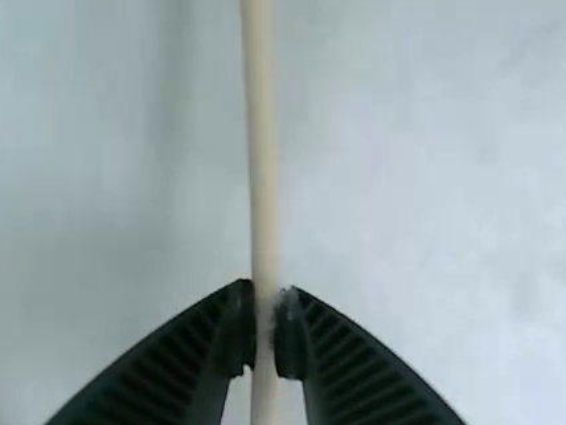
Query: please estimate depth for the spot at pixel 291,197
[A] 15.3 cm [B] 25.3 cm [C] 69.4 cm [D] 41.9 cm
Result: [A]
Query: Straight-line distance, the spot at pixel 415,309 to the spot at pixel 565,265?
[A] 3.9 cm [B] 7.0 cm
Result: [A]
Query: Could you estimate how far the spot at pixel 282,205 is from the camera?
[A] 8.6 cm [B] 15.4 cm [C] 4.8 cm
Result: [B]
